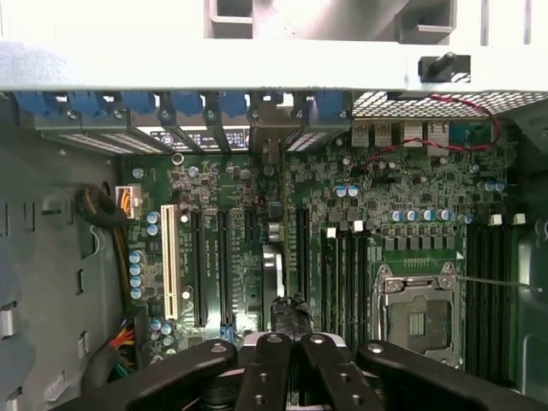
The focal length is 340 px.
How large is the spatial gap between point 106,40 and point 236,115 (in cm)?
5.8

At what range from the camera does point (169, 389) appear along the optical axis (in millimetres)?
84

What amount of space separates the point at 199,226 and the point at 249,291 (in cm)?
6.5

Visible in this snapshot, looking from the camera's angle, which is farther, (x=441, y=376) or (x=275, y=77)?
(x=275, y=77)

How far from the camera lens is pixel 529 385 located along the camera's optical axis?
280 millimetres

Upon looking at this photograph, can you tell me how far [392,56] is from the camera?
4.59 inches

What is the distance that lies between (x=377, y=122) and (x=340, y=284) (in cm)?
12.8

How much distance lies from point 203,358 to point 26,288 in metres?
0.11

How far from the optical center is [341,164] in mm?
269

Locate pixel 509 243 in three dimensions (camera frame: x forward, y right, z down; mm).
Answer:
(280, 198, 29)

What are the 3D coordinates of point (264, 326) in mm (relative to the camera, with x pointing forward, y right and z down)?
(269, -7, 94)

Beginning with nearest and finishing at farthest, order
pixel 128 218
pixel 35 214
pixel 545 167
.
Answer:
pixel 35 214, pixel 128 218, pixel 545 167

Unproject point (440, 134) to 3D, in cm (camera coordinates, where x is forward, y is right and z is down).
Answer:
(24.4, 12.2, -5.4)

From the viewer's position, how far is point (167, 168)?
25.9cm

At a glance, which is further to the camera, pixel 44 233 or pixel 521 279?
pixel 521 279

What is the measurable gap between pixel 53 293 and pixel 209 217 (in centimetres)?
11.6

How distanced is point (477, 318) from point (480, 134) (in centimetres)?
15.4

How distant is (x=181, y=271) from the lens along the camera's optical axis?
263 millimetres

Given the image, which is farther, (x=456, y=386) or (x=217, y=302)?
(x=217, y=302)

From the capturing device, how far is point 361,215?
27.2 cm

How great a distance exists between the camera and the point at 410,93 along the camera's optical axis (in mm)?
130

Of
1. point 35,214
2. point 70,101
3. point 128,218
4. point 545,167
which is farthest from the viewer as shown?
point 545,167

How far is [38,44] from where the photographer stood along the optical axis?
0.351 ft
